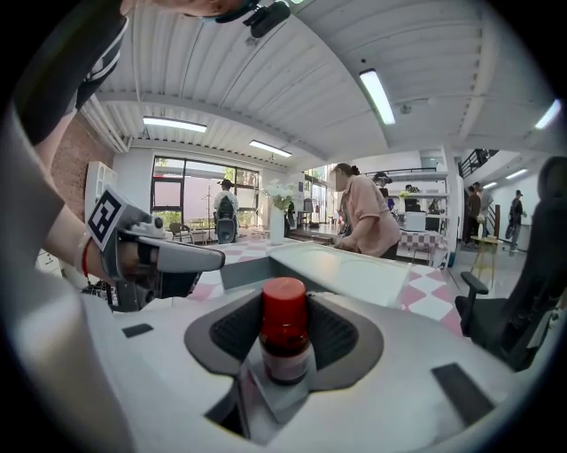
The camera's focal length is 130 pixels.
The spot at [197, 271] lies at a distance from the bottle at [285, 332] of about 12 centimeters.
The spot at [258, 184] lies at a distance from the spot at [349, 241] of about 466 centimeters.
The spot at [165, 192] lies at a distance from the spot at [193, 113] of about 252 centimeters.
The spot at [299, 333] lies at a distance from the spot at [178, 211] of about 475 centimeters.
The scene depth at the bottle at [285, 332] is 8 centimeters.
Of the spot at [193, 113] and the spot at [299, 333], nearest the camera position is the spot at [299, 333].
The camera is separated from the spot at [197, 271] by 13 centimeters.
